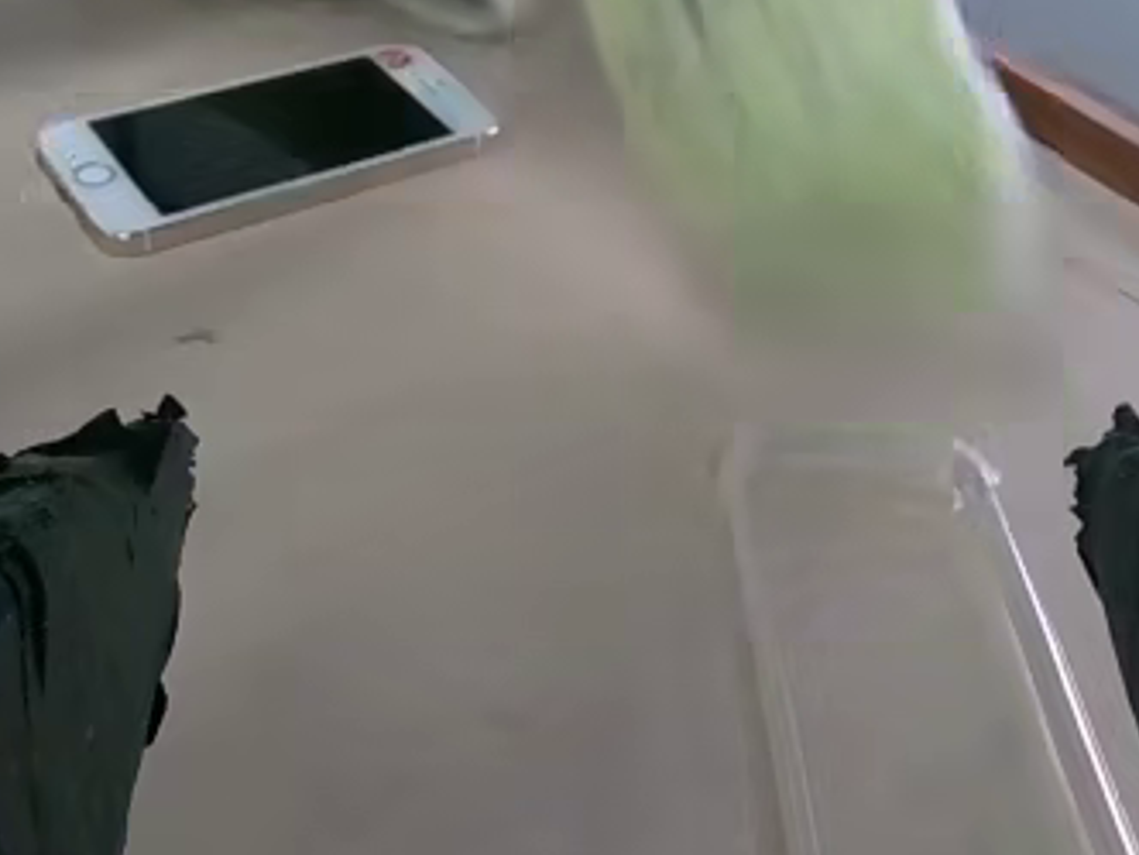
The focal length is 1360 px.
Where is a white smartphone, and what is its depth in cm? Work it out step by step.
Location: (159, 176)
Edges: (65, 195), (480, 101)
Size in pixels = √((480 − 65)² + (195 − 101)²) = 426 px
Real size ≈ 11.3 cm
Distance = focal length × real size / size in pixels = 1360 × 11.3 / 426 = 36.1 cm
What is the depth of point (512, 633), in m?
0.235
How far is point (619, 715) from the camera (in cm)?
22.5
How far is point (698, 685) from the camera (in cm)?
23.0
